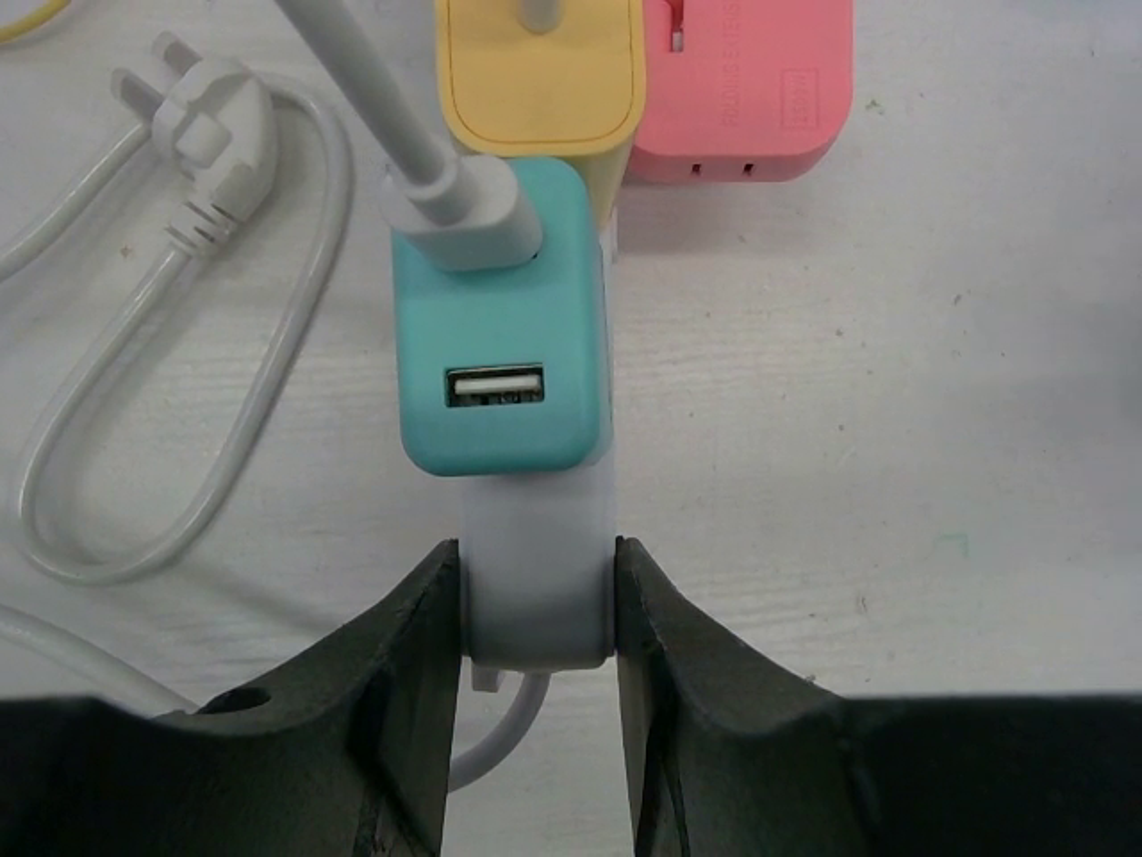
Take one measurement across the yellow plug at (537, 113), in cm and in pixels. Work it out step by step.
Physical size ≈ 3.2 cm
Edges: (445, 113), (641, 113)
Size in pixels = 641 − 445 = 196 px
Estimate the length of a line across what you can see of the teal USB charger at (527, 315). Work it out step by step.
Physical size ≈ 3.0 cm
Edges: (397, 323), (603, 311)
Size in pixels = √((603 − 397)² + (323 − 311)²) = 206 px
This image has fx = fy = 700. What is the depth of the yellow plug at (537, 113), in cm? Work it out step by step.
Distance = focal length × physical size / size in pixels = 700 × 3.2 / 196 = 11.4 cm
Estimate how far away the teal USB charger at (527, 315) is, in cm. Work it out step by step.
Distance = focal length × physical size / size in pixels = 700 × 3.0 / 206 = 10.2 cm
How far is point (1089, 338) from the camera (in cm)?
23.6
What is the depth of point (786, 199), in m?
0.223
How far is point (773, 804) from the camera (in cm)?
4.5
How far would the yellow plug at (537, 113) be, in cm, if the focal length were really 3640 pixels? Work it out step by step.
Distance = focal length × physical size / size in pixels = 3640 × 3.2 / 196 = 59.4 cm
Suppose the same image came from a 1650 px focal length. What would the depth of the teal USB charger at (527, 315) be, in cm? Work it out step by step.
Distance = focal length × physical size / size in pixels = 1650 × 3.0 / 206 = 24.0 cm
